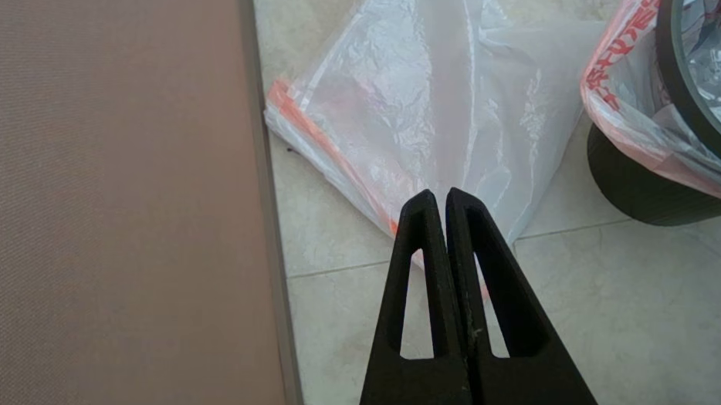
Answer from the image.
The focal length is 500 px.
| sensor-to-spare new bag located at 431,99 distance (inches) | 25.8 |
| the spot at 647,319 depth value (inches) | 23.5 |
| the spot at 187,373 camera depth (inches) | 15.5 |
